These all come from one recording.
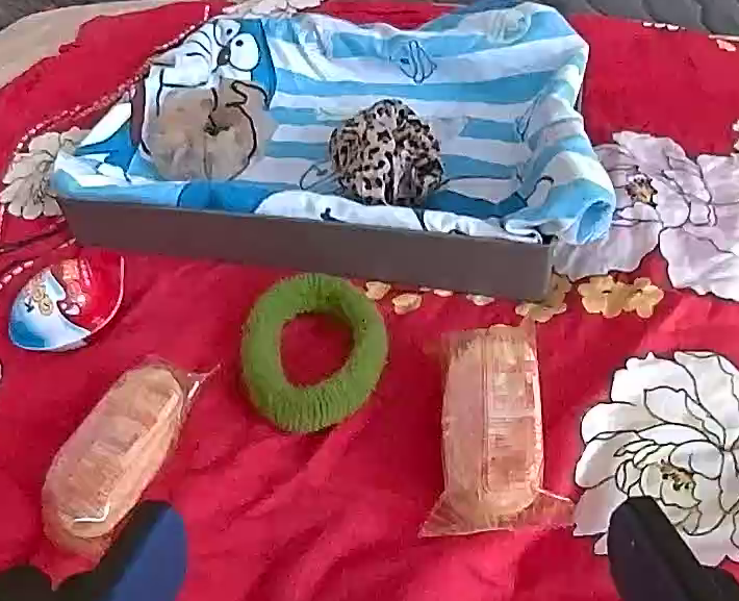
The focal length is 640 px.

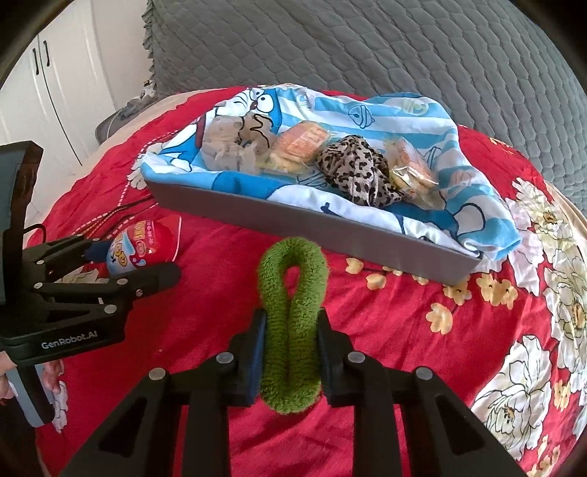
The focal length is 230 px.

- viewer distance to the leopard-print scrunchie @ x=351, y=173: 15.0 cm.
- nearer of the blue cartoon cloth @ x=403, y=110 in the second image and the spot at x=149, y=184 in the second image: The spot at x=149, y=184 in the second image.
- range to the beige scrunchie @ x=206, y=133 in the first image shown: 40.1 cm.
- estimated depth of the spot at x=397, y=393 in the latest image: 6.3 cm.
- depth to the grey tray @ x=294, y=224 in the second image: 15.5 cm.
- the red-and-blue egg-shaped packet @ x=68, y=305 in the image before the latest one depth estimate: 31.3 cm.
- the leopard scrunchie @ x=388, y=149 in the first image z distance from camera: 33.6 cm.
